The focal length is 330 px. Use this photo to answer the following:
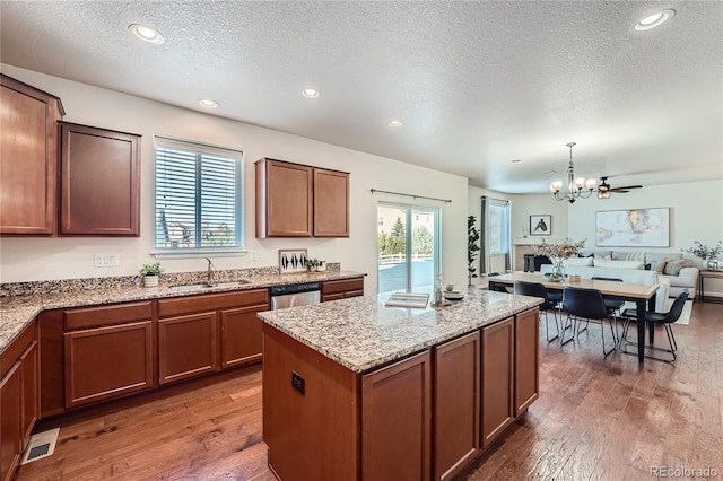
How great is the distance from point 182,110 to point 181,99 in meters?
0.25

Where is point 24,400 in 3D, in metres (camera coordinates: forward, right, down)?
(1.90, -1.96, 0.93)

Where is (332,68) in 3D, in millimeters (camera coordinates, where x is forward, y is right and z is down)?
(2453, -216, -1294)

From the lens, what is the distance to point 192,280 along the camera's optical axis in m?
3.29

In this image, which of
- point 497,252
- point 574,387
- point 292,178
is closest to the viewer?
point 574,387

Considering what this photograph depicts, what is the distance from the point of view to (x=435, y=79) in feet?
8.63

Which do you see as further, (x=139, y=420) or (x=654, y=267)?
(x=654, y=267)

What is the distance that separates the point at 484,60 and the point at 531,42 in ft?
1.02

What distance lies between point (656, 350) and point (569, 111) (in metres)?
2.90

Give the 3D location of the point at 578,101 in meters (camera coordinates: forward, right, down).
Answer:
(3.01, 2.00, -1.29)

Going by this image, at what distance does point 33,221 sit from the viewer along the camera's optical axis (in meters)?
2.25

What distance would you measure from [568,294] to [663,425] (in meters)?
1.59

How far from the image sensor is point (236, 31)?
2.03 meters

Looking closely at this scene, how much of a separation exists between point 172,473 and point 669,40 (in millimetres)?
4023

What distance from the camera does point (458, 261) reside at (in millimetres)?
6684

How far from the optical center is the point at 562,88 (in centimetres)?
277

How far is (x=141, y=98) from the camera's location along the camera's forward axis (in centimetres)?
303

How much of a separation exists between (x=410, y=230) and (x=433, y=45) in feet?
12.5

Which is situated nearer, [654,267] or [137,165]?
[137,165]

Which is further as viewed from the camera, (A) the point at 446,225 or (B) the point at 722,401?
(A) the point at 446,225

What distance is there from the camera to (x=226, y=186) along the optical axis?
3625 millimetres

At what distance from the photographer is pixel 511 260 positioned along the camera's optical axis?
31.0 feet

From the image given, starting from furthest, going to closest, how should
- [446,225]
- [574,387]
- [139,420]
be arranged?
[446,225]
[574,387]
[139,420]
